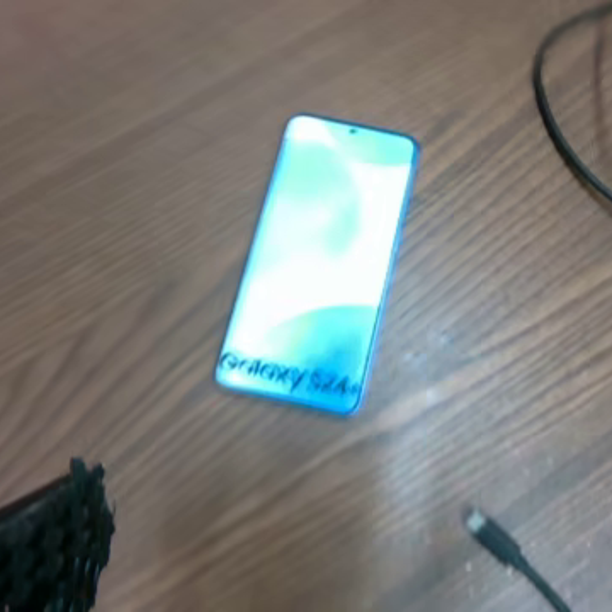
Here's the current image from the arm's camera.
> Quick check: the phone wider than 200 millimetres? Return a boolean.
false
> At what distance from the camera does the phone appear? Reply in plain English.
The camera is 294 millimetres from the phone.
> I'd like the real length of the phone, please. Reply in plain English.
It's 157 millimetres long.
